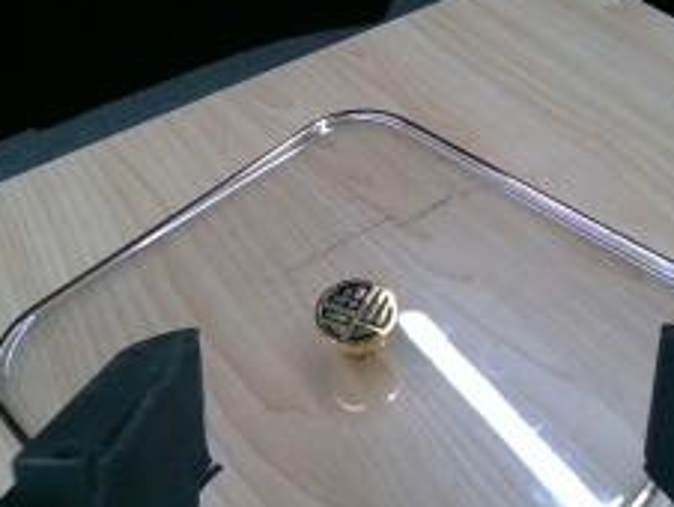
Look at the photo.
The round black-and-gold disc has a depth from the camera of 25.6 centimeters.
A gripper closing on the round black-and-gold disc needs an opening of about 3.0 centimeters.
